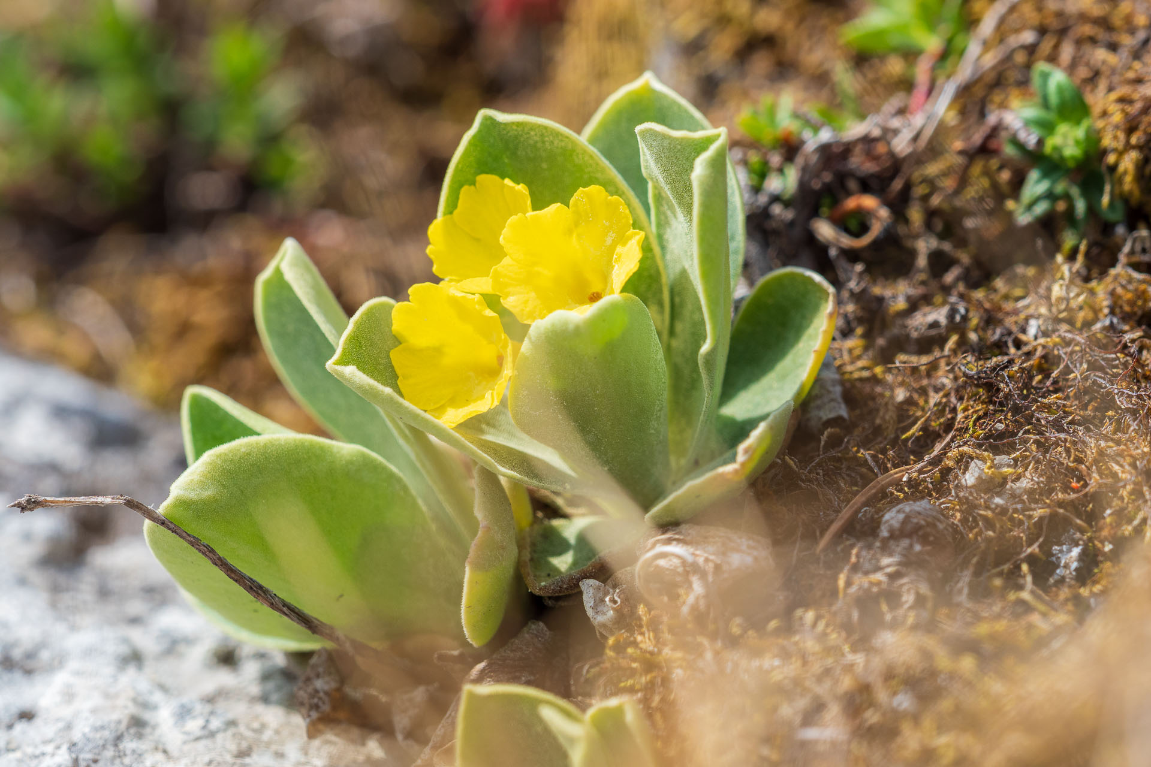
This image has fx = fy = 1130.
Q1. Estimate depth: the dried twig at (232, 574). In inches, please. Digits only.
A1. 4.9

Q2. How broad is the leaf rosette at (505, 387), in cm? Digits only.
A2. 7.8

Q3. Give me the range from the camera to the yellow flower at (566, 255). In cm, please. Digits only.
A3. 12.8

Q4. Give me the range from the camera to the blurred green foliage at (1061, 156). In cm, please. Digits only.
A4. 15.8

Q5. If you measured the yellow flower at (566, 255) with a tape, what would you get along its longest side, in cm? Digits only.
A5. 1.7

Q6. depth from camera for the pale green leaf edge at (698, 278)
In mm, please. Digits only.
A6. 121

